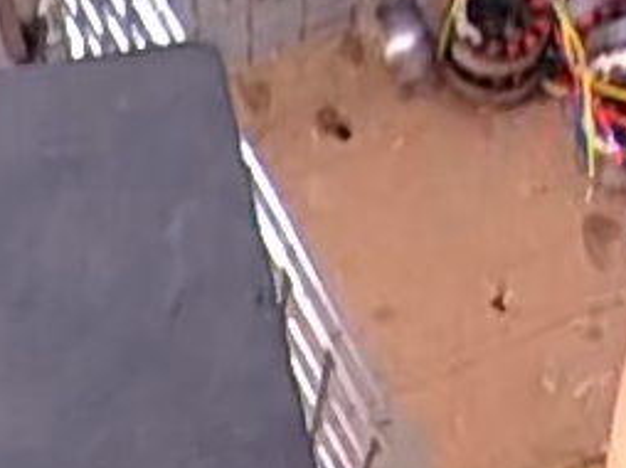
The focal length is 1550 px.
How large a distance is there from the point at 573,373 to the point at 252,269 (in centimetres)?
72.9

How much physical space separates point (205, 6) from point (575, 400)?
435mm

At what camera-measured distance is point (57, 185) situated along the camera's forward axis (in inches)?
23.64

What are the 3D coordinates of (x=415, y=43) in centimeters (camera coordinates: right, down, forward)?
(8.3, -15.4, 126.9)

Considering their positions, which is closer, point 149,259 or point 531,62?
point 149,259

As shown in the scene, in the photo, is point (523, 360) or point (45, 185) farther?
point (523, 360)

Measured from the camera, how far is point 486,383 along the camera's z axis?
1264 millimetres

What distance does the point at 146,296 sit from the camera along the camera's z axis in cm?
58.1

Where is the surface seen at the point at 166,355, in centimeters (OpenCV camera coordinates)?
(-5.4, 4.5, 57.2)

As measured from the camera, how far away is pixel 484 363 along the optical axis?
1.27 metres

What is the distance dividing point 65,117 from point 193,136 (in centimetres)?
5.2

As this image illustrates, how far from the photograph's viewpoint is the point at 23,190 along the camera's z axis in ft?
1.97

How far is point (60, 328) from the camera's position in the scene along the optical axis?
57.6 centimetres

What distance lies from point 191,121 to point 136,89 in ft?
0.09

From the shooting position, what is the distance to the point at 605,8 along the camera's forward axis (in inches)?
50.63

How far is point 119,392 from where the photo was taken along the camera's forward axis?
1.860 feet

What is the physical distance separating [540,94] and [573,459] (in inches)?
12.81

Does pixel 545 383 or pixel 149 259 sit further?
pixel 545 383

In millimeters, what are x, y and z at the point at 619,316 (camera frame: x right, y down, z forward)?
(254, 69, 1291)

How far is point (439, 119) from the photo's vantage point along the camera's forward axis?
52.83 inches

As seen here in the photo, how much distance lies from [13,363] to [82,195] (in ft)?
0.24
